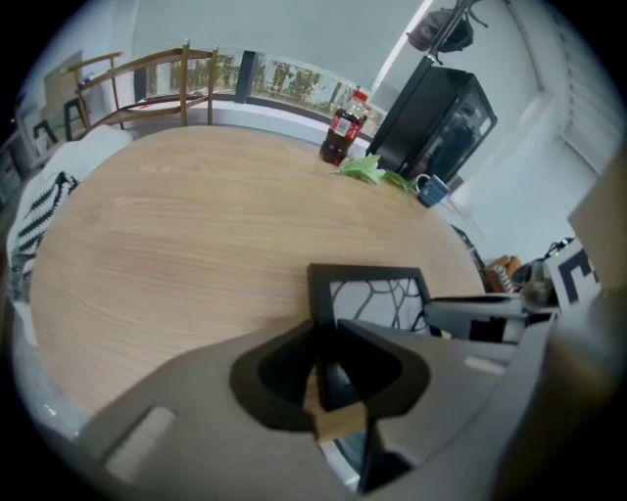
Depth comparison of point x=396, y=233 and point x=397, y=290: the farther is point x=396, y=233.
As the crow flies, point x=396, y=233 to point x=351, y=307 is 17.1 centimeters.
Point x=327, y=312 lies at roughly 10.8 centimeters from the camera.
